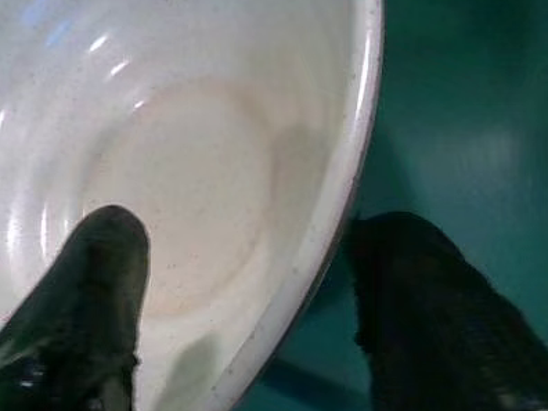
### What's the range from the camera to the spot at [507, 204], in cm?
12.7 centimeters

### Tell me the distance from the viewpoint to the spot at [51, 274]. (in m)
0.079 meters

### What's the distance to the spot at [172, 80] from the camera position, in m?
0.173 meters

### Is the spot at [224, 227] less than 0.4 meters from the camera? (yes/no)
yes

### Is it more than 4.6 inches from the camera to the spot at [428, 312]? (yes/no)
no

